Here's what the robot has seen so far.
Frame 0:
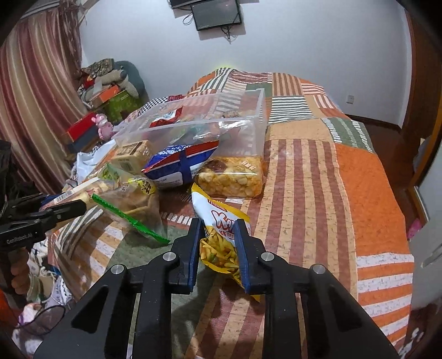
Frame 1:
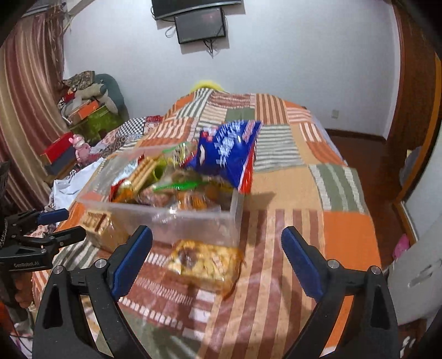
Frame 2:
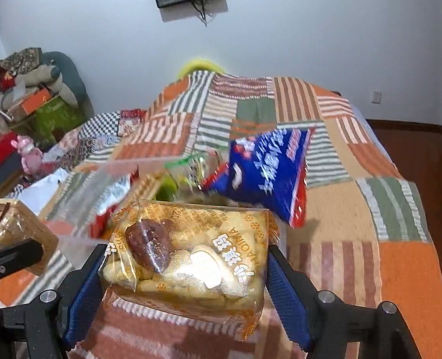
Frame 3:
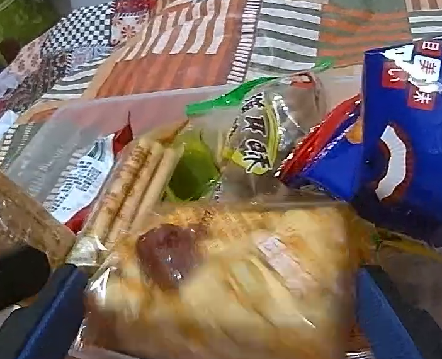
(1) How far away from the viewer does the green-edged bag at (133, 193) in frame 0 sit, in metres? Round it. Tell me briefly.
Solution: Looks like 0.15 m.
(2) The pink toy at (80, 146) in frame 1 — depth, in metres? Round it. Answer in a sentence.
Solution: The pink toy at (80, 146) in frame 1 sits about 0.82 m away.
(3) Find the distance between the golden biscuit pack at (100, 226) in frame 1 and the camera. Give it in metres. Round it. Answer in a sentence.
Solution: The golden biscuit pack at (100, 226) in frame 1 sits about 0.18 m away.
